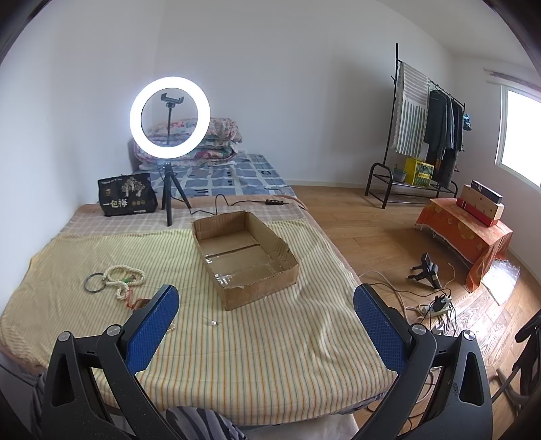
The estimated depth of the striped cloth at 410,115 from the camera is 56in.
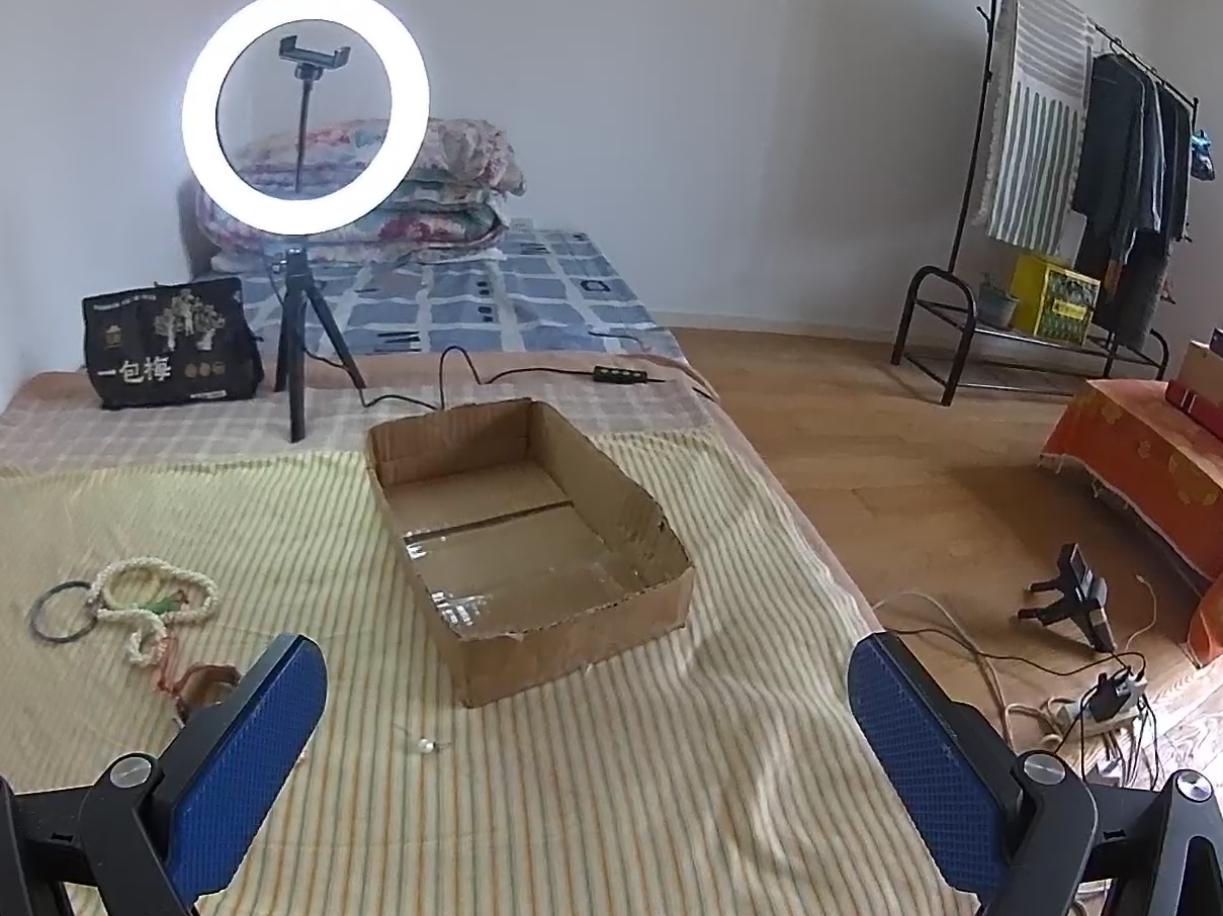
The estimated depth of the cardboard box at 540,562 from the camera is 18in.
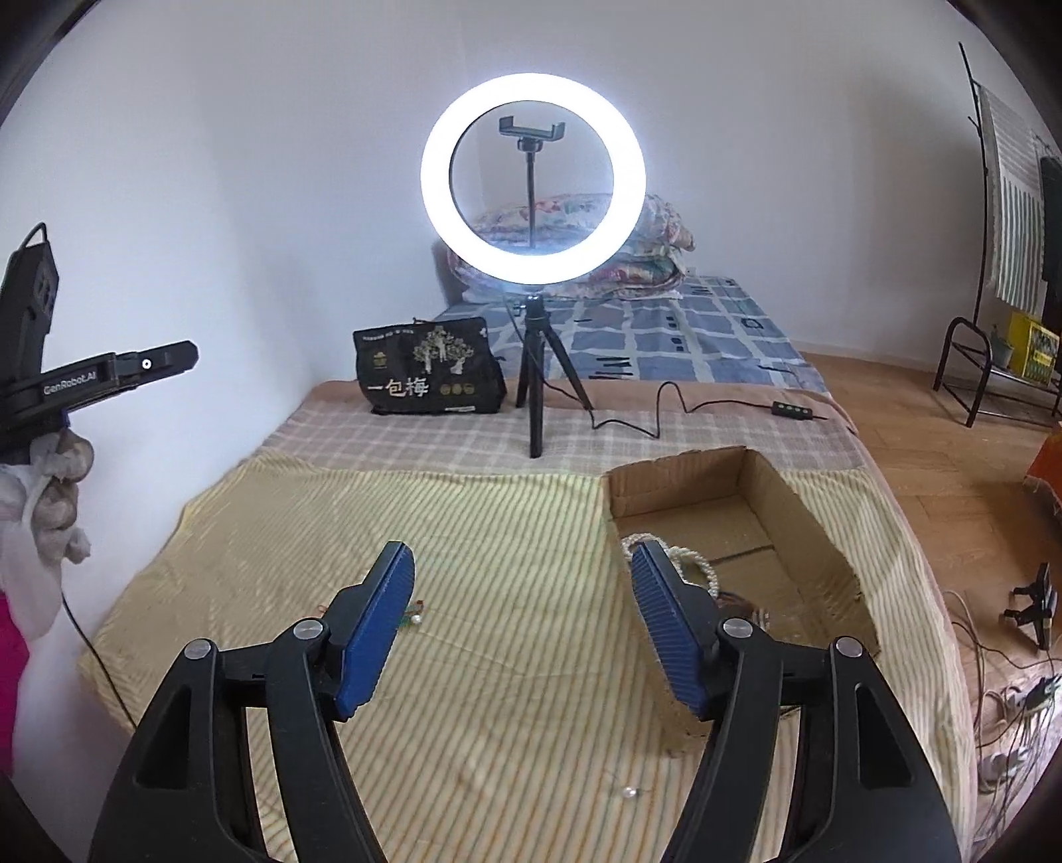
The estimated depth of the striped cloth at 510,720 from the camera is 10in.
